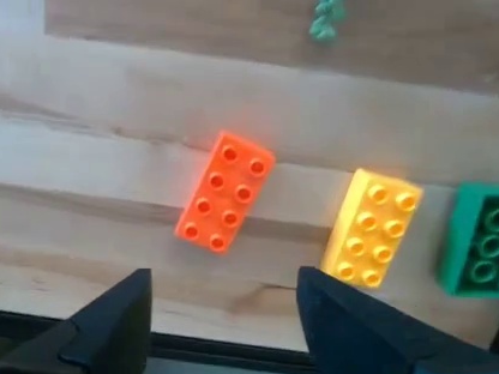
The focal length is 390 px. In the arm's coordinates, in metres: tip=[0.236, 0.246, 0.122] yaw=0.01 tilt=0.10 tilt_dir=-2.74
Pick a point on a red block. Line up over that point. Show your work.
Red block: pixel (223, 193)
Where the gripper would land: (230, 171)
Gap right in the image ≈ -0.003 m
Gap up in the image ≈ -0.013 m
Image right, in the arm's axes = (cos(yaw), sin(yaw)) = (cos(0.01), sin(0.01)) = (1.000, 0.010)
Image up, in the arm's axes = (-sin(yaw), cos(yaw)) = (-0.010, 1.000)
Move = gap right × image right + gap up × image up = -0.003 × (1.000, 0.010) + (-0.013) × (-0.010, 1.000) = (-0.003, -0.013) m
New position = tip + move = (0.236, 0.246) + (-0.003, -0.013) = (0.233, 0.233) m
Distance to move = √((-0.003)² + (-0.013)²) = 0.013 m
Lined up already (within 0.02 m)? 0.013 < 0.02, so yes
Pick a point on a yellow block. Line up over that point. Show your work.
Yellow block: pixel (373, 228)
Where the gripper would land: (230, 171)
Gap right in the image ≈ 0.080 m
Gap up in the image ≈ -0.029 m
Image right, in the arm's axes = (cos(yaw), sin(yaw)) = (cos(0.01), sin(0.01)) = (1.000, 0.010)
Image up, in the arm's axes = (-sin(yaw), cos(yaw)) = (-0.010, 1.000)
Move = gap right × image right + gap up × image up = 0.080 × (1.000, 0.010) + (-0.029) × (-0.010, 1.000) = (0.080, -0.028) m
New position = tip + move = (0.236, 0.246) + (0.080, -0.028) = (0.316, 0.218) m
Distance to move = √(0.080² + (-0.028)²) = 0.085 m
Lined up already (within 0.02 m)? 0.085 ≥ 0.02, so no
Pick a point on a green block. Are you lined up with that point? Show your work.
Green block: pixel (487, 241)
Where the gripper would land: (230, 171)
Gap right in the image ≈ 0.147 m
Gap up in the image ≈ -0.037 m
Image right, in the arm's axes = (cos(yaw), sin(yaw)) = (cos(0.01), sin(0.01)) = (1.000, 0.010)
Image up, in the arm's axes = (-sin(yaw), cos(yaw)) = (-0.010, 1.000)
Move = gap right × image right + gap up × image up = 0.147 × (1.000, 0.010) + (-0.037) × (-0.010, 1.000) = (0.147, -0.036) m
New position = tip + move = (0.236, 0.246) + (0.147, -0.036) = (0.383, 0.210) m
Distance to move = √(0.147² + (-0.036)²) = 0.151 m
Lined up (within 0.02 m)? 0.151 ≥ 0.02, so no
